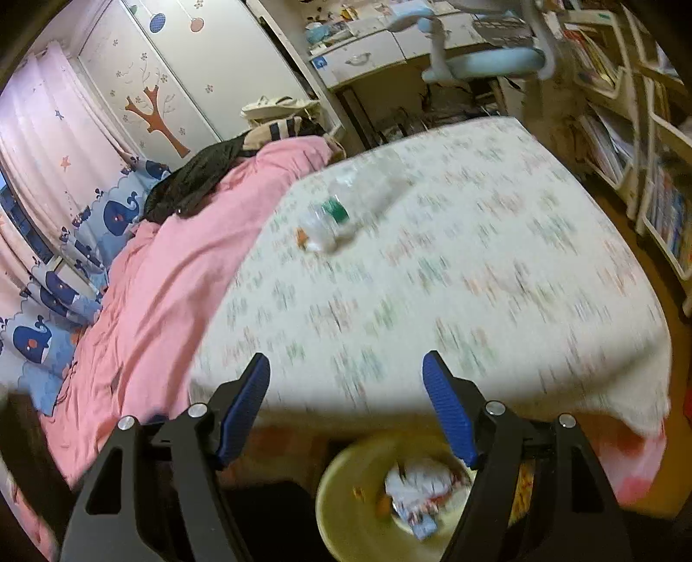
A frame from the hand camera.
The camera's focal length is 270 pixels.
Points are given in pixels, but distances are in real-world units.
The spot at x=220, y=249 and the spot at x=366, y=113: distance? Tell me briefly.
~157.3 cm
Now find how far the spot at x=566, y=286 is from the spot at x=529, y=189. Tell me briefly.
That's roughly 14.2 cm.
Along the viewing direction, how far away is the spot at x=566, y=286? Tell me briefly.
About 14.7 cm.
Please estimate how far the spot at x=558, y=311 lies from the spot at x=558, y=368. Tell me briefly.
Looks like 4.1 cm.
